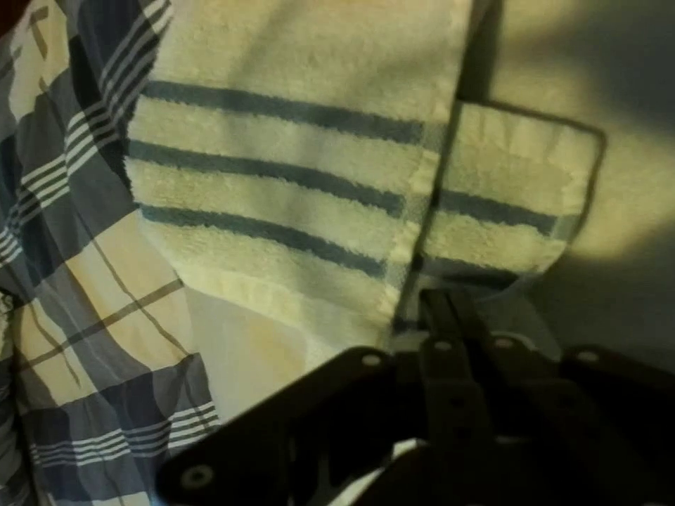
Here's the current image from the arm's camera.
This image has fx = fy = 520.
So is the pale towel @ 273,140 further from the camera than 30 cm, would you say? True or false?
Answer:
false
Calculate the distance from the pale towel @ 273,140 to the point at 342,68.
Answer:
approx. 3.7 cm
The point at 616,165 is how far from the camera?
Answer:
approx. 17.0 cm
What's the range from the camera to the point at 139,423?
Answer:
approx. 61.7 cm
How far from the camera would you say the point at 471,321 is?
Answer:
approx. 13.9 cm
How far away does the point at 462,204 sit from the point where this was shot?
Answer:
approx. 17.7 cm
